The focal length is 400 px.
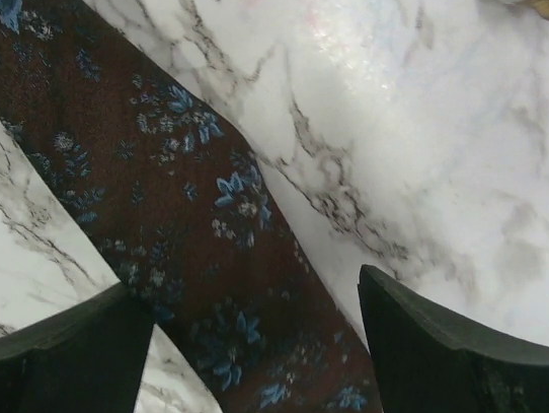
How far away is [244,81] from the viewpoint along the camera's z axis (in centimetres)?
13.7

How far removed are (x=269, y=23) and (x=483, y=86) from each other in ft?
0.26

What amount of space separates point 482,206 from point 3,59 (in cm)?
17.1

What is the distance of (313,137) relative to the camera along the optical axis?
147mm

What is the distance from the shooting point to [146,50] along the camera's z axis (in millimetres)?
131

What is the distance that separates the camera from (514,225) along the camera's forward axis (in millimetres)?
168

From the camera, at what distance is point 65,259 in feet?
0.53

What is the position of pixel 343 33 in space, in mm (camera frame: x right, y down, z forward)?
(23, -57, 133)

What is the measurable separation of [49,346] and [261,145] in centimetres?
9.5

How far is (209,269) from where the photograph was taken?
121 millimetres

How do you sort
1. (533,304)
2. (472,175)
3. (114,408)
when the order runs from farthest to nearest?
1. (533,304)
2. (472,175)
3. (114,408)

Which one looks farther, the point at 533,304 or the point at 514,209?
the point at 533,304

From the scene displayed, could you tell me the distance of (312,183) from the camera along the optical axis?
15.4cm

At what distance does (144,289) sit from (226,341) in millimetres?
32

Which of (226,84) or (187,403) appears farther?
(187,403)

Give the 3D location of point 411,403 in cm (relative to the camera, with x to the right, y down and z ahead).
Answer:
(3.2, 4.6, 9.0)

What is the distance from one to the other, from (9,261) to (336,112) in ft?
0.47

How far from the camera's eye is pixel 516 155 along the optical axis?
0.507 ft

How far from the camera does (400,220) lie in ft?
0.54

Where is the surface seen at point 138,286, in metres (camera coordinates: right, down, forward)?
(-0.041, 0.024, 0.119)

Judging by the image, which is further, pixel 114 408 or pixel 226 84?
pixel 226 84

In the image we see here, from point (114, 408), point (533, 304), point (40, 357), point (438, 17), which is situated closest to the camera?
point (40, 357)

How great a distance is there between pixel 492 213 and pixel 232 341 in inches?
4.65
